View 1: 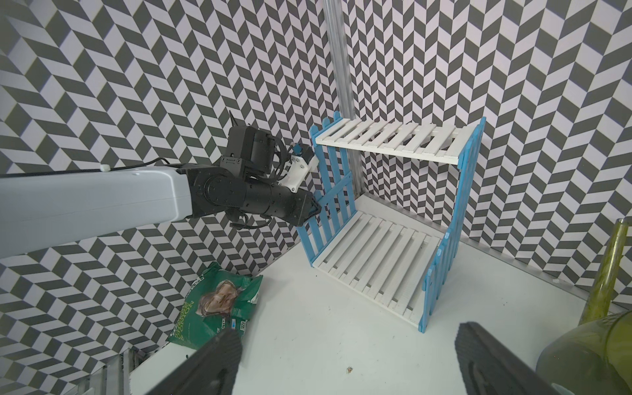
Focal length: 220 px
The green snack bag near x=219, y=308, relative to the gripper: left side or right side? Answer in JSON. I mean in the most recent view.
{"estimate": "left"}
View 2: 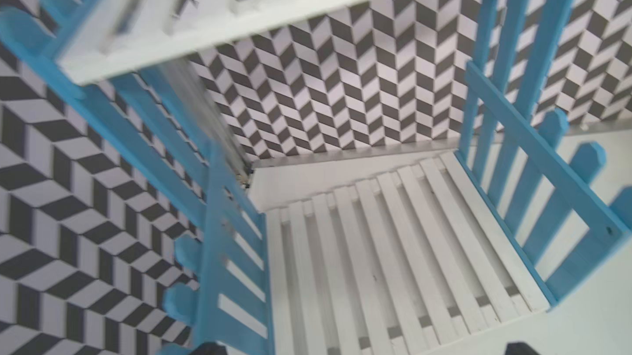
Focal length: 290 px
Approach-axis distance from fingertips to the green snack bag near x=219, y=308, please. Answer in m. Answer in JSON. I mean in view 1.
{"estimate_m": 0.247}
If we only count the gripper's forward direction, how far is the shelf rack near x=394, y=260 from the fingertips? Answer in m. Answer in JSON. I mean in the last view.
{"estimate_m": 0.209}
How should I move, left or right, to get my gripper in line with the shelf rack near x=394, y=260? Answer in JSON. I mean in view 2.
{"estimate": "right"}
